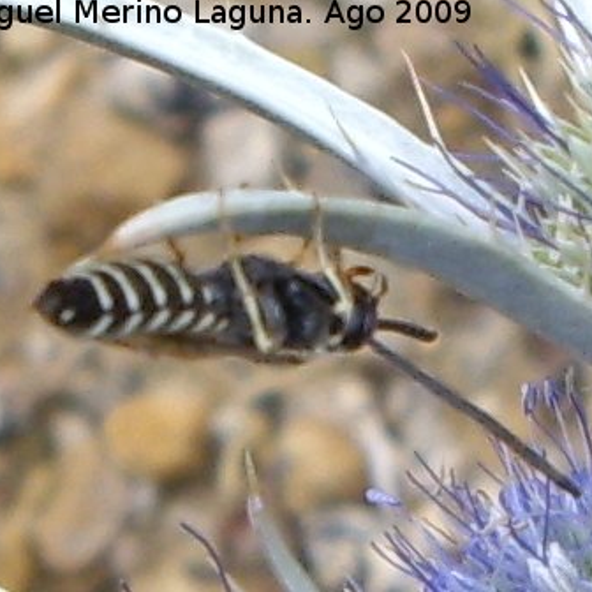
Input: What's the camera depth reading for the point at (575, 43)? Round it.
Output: 0.12 meters
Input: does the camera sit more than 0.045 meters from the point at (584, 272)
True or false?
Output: true
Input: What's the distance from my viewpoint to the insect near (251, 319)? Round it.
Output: 0.10 meters
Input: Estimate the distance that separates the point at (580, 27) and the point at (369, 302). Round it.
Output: 0.02 meters
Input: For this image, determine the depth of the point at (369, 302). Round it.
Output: 0.10 meters
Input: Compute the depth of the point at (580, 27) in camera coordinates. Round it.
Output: 0.11 meters
